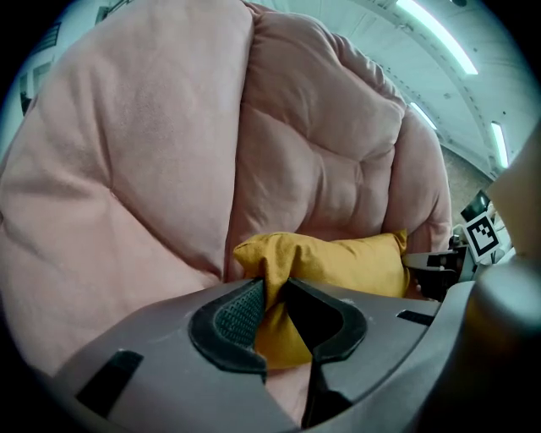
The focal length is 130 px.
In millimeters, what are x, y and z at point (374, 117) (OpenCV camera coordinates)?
(166, -157, 143)

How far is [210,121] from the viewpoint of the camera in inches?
3.12

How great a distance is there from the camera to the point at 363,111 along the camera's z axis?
135 mm

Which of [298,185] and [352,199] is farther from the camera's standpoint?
[352,199]

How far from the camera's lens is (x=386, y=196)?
234 mm

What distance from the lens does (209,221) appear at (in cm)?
10.8

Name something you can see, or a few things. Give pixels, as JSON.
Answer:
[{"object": "cushion", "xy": [347, 263]}]

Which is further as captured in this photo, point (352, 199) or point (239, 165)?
point (352, 199)

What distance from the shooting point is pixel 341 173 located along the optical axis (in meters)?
0.19

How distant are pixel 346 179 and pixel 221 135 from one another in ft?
0.66

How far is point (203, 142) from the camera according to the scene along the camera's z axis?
0.261 feet

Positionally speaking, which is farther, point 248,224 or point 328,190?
point 328,190

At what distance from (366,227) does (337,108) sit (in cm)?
23.0

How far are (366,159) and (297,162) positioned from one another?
0.510 feet

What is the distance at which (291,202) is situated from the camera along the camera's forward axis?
16.3 cm

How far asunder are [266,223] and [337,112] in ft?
0.59

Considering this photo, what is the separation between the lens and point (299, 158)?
0.505ft

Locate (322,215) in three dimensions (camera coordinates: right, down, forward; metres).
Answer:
(0.083, 0.001, 0.203)
